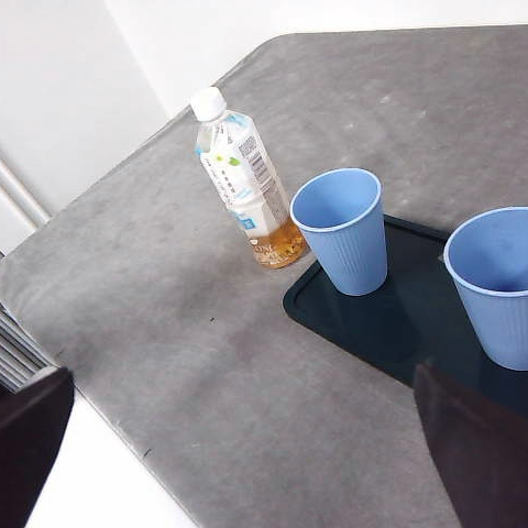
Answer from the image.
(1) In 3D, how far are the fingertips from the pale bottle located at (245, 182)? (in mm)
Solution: 388 millimetres.
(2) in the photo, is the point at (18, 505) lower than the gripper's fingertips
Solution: Yes.
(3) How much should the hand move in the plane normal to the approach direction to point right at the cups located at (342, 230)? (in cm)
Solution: Right 8.3 centimetres; down 5.5 centimetres.
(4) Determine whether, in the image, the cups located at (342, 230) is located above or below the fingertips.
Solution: Above.
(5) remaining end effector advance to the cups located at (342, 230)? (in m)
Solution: 0.297 metres.
